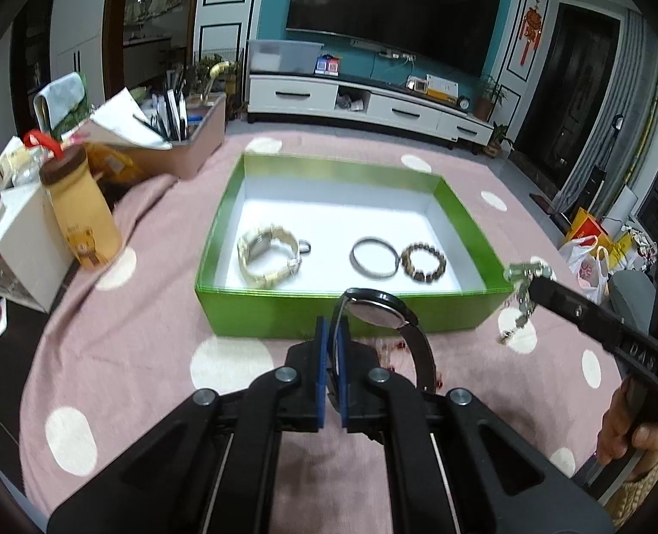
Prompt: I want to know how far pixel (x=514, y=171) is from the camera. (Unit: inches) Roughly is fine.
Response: 81 inches

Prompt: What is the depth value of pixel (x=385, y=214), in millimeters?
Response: 367 millimeters

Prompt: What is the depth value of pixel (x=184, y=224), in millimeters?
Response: 294 millimeters

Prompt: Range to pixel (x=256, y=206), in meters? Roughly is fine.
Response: 0.33 meters

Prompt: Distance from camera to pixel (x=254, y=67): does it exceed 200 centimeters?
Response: No

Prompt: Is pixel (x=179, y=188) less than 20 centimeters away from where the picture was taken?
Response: No

